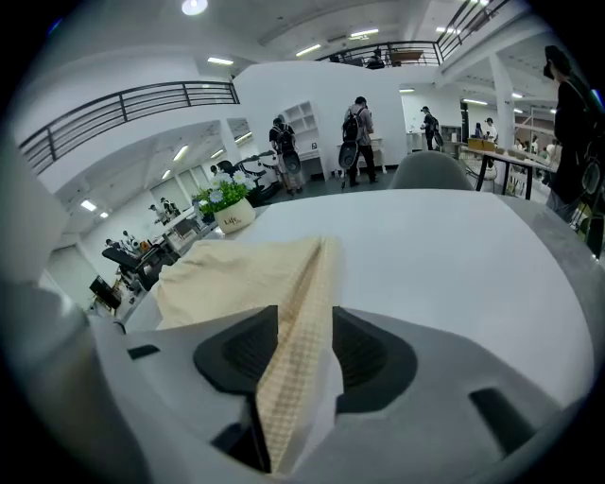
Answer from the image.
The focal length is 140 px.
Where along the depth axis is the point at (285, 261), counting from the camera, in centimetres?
23.5 cm.

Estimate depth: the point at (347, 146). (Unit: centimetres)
207.3 cm.

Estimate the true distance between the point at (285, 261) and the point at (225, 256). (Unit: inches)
5.7 in.

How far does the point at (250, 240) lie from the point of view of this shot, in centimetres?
35.6 cm.

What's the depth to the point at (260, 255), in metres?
0.266 m.

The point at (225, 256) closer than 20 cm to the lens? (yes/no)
No.

